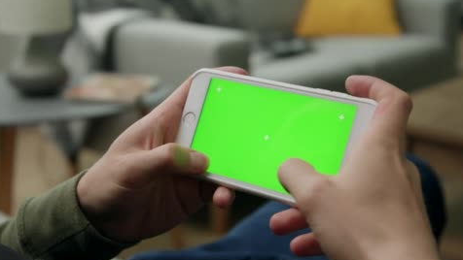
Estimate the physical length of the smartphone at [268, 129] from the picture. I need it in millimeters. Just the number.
132
